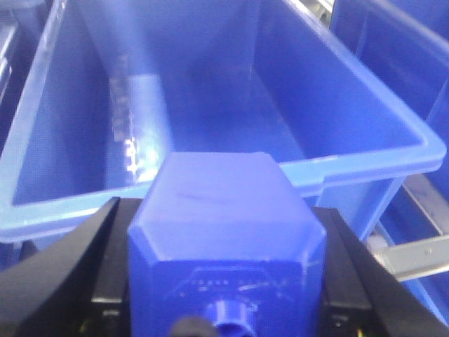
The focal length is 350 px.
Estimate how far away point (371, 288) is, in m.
0.08
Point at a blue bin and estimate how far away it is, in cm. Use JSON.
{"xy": [136, 81], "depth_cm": 67.1}
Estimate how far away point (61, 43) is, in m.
0.44
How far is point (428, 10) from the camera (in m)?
0.71
